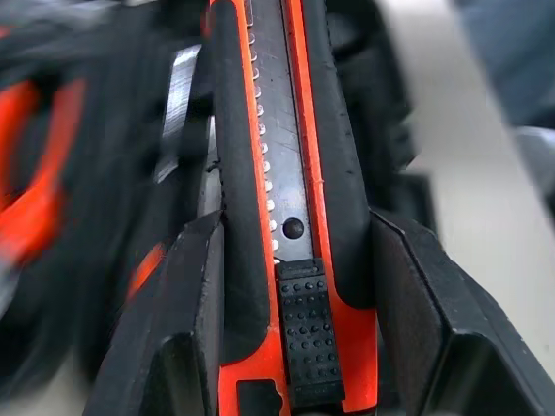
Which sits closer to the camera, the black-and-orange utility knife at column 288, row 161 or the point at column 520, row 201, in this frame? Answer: The black-and-orange utility knife at column 288, row 161 is in front.
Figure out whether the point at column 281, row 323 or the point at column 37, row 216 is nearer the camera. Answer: The nearer one is the point at column 281, row 323.
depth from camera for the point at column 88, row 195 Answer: Close to 6 inches.
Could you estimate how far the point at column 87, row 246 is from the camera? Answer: 6 inches or so.
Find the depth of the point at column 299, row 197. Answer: I'd say 4 inches.
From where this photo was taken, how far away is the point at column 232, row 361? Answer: Its depth is about 3 inches.
